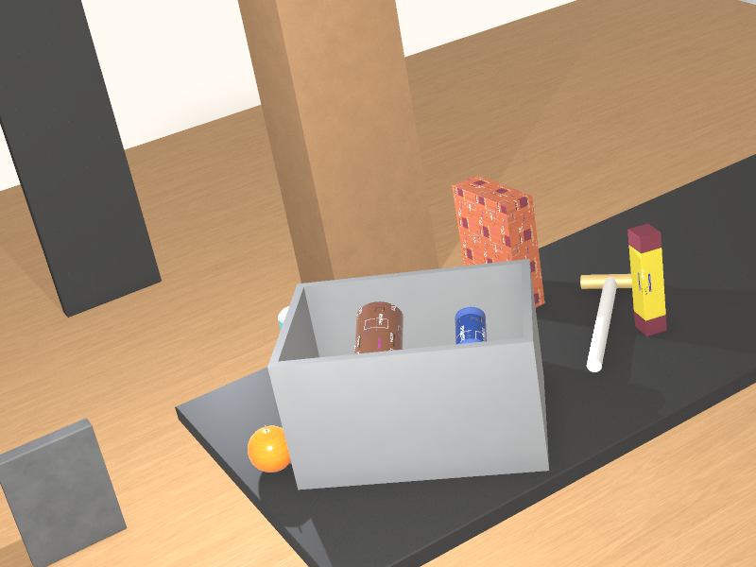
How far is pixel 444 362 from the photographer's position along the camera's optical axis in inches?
61.59

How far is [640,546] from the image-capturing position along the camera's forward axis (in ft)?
8.51

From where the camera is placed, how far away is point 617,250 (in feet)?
7.30

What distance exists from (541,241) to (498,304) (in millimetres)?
2389

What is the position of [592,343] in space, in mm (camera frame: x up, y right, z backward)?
(-102, 363, -1886)

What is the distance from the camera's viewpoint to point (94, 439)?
286.0cm

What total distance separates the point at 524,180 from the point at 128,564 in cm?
250.3

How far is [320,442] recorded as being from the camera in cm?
165.0

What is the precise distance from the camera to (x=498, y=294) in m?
1.78

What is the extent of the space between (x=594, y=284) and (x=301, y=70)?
172.0 centimetres

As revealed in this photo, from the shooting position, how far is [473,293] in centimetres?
178.8

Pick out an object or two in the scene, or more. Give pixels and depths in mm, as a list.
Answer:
- hammer (603, 312): 1966 mm

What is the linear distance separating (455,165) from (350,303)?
323.4 cm

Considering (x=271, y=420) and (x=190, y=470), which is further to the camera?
(x=190, y=470)

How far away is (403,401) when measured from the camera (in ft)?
5.25

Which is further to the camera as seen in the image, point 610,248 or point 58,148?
point 58,148

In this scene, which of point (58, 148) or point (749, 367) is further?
point (58, 148)

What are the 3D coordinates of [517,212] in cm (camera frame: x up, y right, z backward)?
(12.7, 24.8, -197.9)
